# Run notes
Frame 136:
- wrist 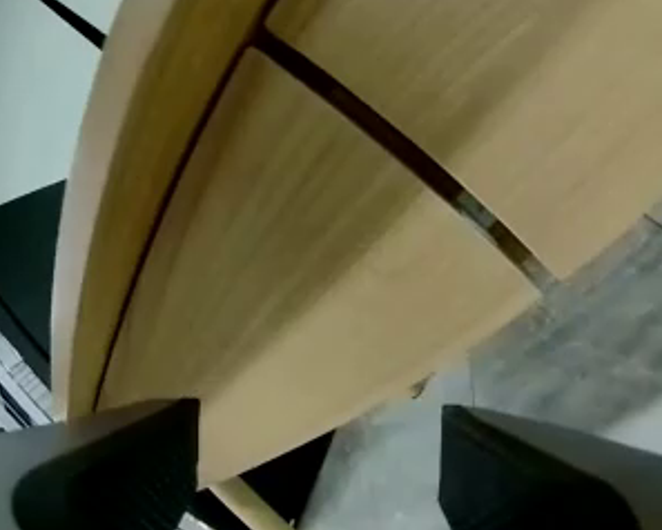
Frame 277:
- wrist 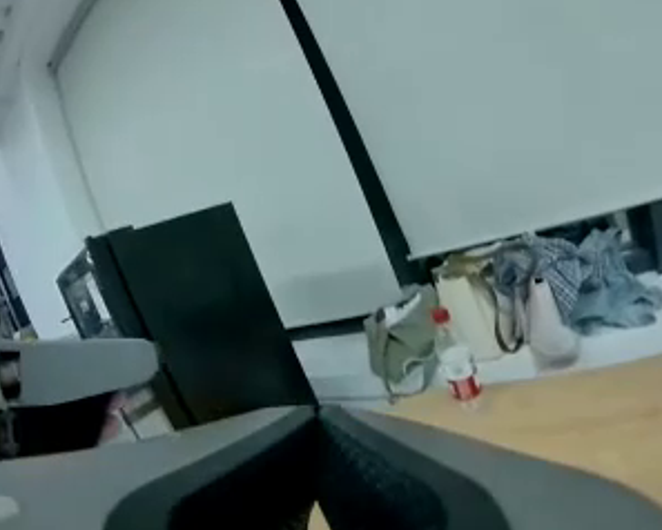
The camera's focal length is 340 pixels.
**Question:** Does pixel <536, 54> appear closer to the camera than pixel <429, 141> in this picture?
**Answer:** Yes.

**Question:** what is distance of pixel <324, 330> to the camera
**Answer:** Pixel <324, 330> sits about 59.9 inches away.

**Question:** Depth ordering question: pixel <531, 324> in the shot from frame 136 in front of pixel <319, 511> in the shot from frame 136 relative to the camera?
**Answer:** Yes.

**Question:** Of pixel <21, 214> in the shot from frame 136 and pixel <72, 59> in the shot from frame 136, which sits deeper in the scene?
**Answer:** That would be pixel <72, 59> in the shot from frame 136.

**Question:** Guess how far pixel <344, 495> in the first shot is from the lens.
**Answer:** 24.3 inches or so.

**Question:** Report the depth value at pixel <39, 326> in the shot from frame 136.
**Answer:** Its depth is about 21.8 inches.

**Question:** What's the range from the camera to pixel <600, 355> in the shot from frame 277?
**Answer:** Somewhere near 27.3 inches.

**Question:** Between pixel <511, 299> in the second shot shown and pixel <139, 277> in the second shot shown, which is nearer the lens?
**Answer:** It's pixel <139, 277> in the second shot shown.

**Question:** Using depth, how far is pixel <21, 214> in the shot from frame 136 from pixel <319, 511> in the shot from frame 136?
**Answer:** ~38.5 inches

